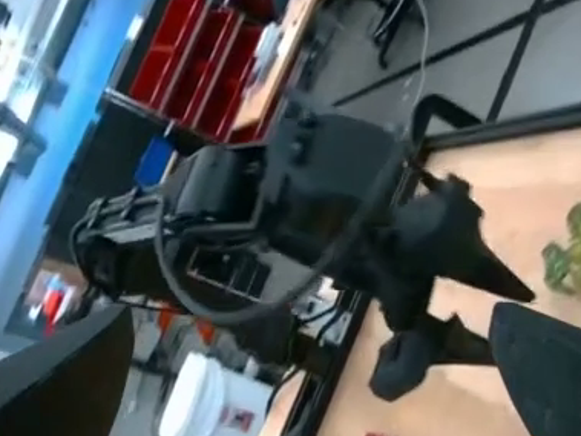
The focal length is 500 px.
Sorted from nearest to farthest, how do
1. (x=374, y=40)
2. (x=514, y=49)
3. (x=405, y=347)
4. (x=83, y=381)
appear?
(x=83, y=381) → (x=405, y=347) → (x=514, y=49) → (x=374, y=40)

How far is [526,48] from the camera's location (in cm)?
210.2

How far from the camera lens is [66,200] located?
4434mm

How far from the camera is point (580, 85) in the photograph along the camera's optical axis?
1.744 metres

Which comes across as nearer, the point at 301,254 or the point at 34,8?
the point at 301,254

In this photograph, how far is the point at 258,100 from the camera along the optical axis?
2766mm

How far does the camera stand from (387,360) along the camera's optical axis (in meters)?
0.326

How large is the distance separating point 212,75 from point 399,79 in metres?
1.938

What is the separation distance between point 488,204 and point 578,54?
1.524m

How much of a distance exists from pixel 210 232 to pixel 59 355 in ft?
0.884

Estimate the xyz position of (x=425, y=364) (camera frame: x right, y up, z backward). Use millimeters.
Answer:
(84, -92, -313)

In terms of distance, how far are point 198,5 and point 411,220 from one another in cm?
459.9

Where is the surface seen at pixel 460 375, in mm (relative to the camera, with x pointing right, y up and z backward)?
(184, -171, -541)

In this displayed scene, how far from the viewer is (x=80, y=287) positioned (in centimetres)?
295.9

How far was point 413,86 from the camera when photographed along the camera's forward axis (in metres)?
2.890

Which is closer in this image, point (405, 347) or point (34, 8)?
point (405, 347)

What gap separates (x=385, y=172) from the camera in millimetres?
298

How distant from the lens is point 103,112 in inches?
176.37

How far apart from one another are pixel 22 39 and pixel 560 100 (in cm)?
423.7

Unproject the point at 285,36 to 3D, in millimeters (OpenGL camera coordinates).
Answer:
(-30, 986, -2739)

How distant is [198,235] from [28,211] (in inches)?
185.99

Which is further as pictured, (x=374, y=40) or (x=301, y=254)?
(x=374, y=40)

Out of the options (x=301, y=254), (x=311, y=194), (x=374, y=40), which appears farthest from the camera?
(x=374, y=40)
